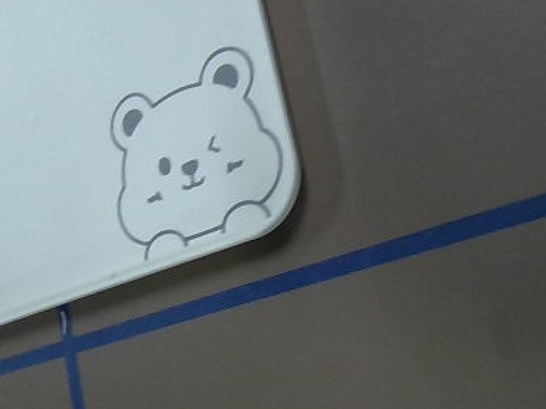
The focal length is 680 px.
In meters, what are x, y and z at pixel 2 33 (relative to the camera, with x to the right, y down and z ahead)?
(-0.185, -0.117, 0.490)

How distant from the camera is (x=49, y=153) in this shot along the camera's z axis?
0.452m

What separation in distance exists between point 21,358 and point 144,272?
12.9 centimetres

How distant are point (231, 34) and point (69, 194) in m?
0.146

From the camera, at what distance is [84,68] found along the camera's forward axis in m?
0.443

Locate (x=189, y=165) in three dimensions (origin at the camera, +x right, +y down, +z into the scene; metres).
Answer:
(-0.047, -0.022, 0.390)

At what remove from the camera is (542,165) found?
28.8 centimetres

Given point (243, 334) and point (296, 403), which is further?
point (243, 334)

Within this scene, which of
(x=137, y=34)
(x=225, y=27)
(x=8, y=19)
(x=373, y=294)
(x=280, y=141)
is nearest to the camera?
(x=373, y=294)

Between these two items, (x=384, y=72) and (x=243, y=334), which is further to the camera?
(x=243, y=334)

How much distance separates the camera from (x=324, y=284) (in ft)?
1.105

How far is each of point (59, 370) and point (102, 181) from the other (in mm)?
121

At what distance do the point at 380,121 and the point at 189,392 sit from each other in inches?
7.07

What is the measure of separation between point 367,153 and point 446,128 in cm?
4.1

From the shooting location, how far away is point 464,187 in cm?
30.5

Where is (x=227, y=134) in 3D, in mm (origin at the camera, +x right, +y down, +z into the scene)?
(-25, -38, 378)

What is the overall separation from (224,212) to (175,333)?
74 mm

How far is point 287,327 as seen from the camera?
34.5 cm

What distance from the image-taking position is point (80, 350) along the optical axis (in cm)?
42.1

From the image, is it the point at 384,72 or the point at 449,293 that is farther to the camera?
the point at 384,72

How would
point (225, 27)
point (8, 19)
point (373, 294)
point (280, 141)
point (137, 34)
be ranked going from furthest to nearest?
point (8, 19) > point (137, 34) > point (225, 27) > point (280, 141) > point (373, 294)

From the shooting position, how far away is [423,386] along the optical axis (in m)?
0.303

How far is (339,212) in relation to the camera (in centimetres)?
33.7
